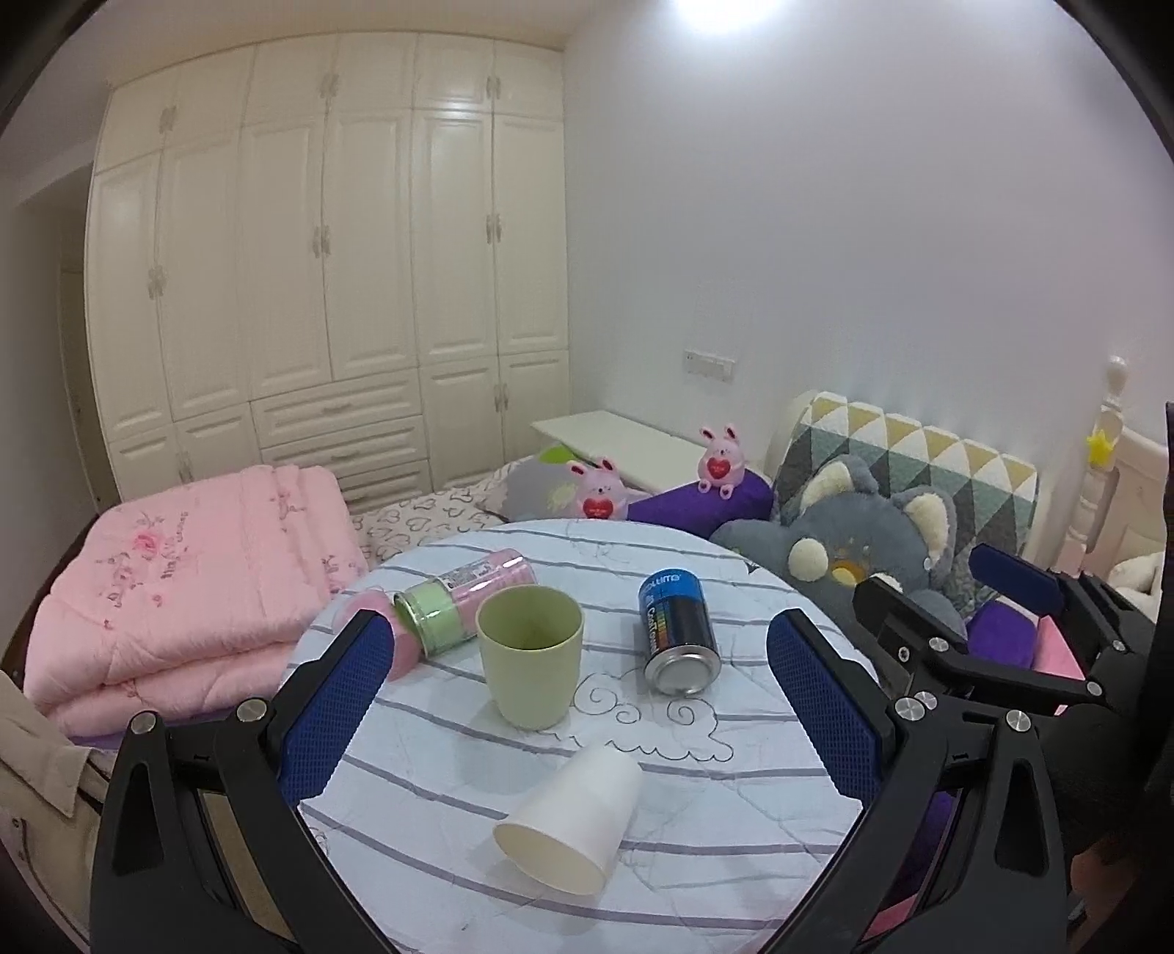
- If a photographer sorted just the grey plush koala and the green cup at [527, 627] into near and far layers, would the grey plush koala go in the foreground or the background?
- the background
- Which way should the grey plush koala slide to reach the farther side edge of the photo, left or right?
- left
- Turn the picture a quarter turn counterclockwise: would the green cup at [527, 627] be below or above the grey plush koala?
- below
